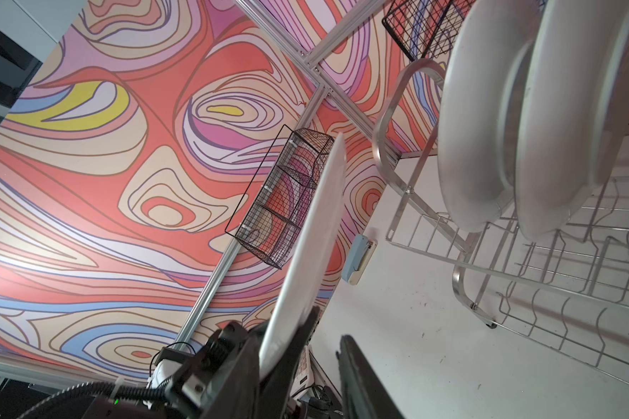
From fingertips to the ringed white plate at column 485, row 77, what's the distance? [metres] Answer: Measured from the fingertips, the ringed white plate at column 485, row 77 is 0.206 metres away.
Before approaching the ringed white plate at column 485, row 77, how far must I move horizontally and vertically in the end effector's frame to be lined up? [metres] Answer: Aligning the claw with the ringed white plate at column 485, row 77 in the tool frame takes 0.136 metres to the right and 0.091 metres up.
